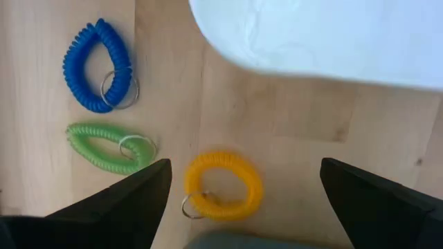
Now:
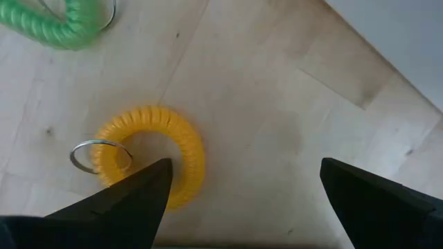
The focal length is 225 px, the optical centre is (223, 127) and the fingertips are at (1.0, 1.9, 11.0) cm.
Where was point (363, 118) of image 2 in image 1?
[347, 148]
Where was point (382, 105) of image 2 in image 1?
[359, 133]
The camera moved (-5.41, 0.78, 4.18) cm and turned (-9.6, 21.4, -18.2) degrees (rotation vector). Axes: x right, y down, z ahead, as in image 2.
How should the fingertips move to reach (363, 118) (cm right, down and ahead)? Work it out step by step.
In image 1: (347, 148)
Lens distortion: small
Without the rotation = (347, 148) rotated by (9.6, -21.4, 18.2) degrees = (248, 131)
Shift in x = 248 - 363 = -115 px
Pixels from centre = 248 - 223 = 25 px
Depth = (focal length · move right - pixels from centre · move ahead) / shift = (225 · (-5.41) - 25 · 4.18) / (-115) = (-1217.25 - 104.5) / (-115) = -1321.75 / (-115) = 11.5 cm
Right of the camera ≈ 7.3 cm
Down from the camera ≈ -0.4 cm
Offset = (right, down, depth) - fingertips = (7.3, -0.4, 11.5) - (1.0, 1.9, 11.0) = (6.3, -2.3, 0.5) cm
If I closed now, would that point be between the fingertips? no
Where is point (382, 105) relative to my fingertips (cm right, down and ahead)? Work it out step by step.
In image 1: (359, 133)
Lens distortion: small
Without the rotation = (359, 133) rotated by (9.6, -21.4, 18.2) degrees = (261, 122)
Shift in x = 261 - 382 = -121 px
Pixels from centre = 261 - 223 = 38 px
Depth = (focal length · move right - pixels from centre · move ahead) / shift = (225 · (-5.41) - 38 · 4.18) / (-121) = (-1217.25 - 158.84) / (-121) = -1376.09 / (-121) = 11.4 cm
Right of the camera = (x - centre x) · depth / focal length = (382 - 223) · 11.4 / 225 = 8.1 cm
Down from the camera = (y - centre y) · depth / focal length = (105 - 127) · 11.4 / 225 = -1.1 cm
Offset = (right, down, depth) - fingertips = (8.1, -1.1, 11.4) - (1.0, 1.9, 11.0) = (7.1, -3.0, 0.4) cm
If I closed now, would that point be between the fingertips? no
